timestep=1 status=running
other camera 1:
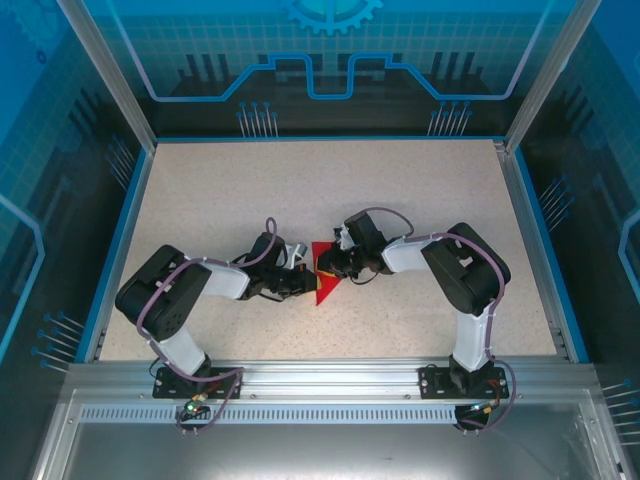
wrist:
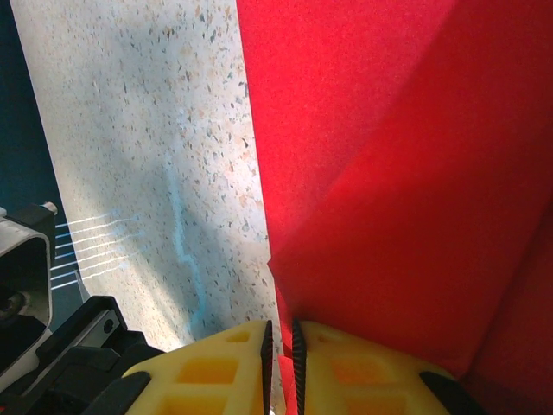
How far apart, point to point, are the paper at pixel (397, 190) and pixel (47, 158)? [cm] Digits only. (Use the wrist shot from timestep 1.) 60.1
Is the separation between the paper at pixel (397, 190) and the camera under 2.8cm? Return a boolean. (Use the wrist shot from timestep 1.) false
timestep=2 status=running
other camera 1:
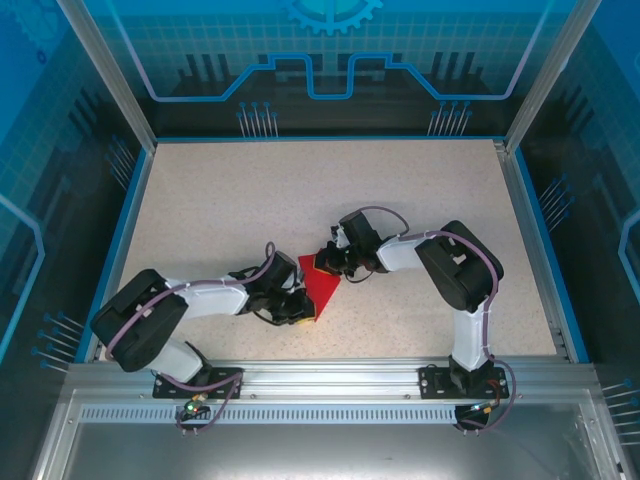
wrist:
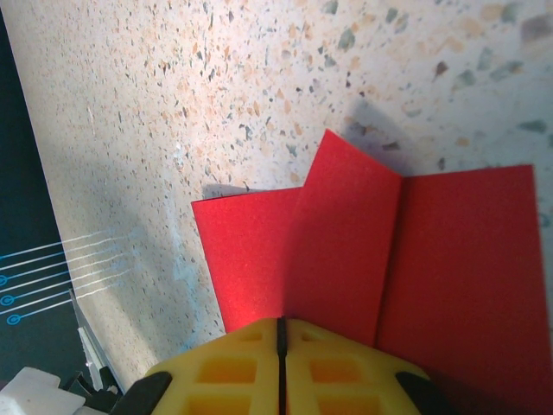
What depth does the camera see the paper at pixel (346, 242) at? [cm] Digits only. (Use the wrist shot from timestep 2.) 6.9
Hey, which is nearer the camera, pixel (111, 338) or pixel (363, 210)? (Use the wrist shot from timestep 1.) pixel (363, 210)
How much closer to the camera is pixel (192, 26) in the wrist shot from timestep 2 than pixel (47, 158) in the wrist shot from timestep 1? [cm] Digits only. 42.2
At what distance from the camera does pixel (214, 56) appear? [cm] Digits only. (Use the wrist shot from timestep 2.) 9.4
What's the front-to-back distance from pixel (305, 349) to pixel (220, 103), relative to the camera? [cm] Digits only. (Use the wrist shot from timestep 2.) 2.6
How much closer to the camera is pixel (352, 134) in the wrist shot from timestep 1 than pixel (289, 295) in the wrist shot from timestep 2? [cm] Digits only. 2.1
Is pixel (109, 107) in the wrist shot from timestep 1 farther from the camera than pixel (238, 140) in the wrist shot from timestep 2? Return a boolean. true
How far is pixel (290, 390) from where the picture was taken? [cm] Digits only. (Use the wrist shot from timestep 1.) 10.7
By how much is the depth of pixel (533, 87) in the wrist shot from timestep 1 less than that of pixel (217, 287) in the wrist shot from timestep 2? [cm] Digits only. 7.5
